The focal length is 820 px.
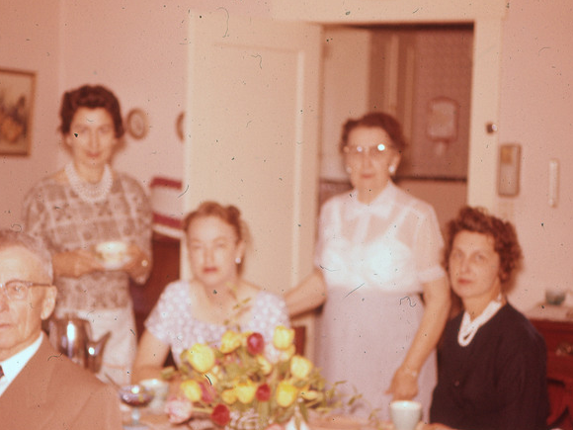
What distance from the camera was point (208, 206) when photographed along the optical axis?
2.49m

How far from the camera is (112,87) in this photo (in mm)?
4760

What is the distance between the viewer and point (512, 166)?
3.79 m

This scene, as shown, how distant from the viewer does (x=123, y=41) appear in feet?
15.4

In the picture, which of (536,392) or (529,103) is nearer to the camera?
(536,392)

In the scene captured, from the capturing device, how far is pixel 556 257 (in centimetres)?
378

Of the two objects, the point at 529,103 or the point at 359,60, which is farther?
the point at 359,60

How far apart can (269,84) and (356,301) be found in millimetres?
1315

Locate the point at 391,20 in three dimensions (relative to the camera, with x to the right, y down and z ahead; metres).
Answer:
(0.49, -0.90, 3.80)

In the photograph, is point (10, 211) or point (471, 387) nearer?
point (471, 387)

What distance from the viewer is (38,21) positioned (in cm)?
464

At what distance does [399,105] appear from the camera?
19.2 feet

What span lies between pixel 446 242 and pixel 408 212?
38 cm

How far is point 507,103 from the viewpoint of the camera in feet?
12.4

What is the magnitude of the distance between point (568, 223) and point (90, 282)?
7.12ft

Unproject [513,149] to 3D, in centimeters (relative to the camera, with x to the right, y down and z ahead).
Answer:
(104, -30, 378)

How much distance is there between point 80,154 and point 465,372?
5.26 ft

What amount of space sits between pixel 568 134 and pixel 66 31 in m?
2.88

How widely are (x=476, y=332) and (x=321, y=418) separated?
1.99ft

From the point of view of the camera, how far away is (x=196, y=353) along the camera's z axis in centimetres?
182

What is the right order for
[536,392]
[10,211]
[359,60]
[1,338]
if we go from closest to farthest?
[1,338] → [536,392] → [10,211] → [359,60]

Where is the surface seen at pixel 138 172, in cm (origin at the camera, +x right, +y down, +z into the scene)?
(-86, -25, 475)

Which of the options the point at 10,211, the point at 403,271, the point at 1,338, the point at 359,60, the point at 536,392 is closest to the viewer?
the point at 1,338
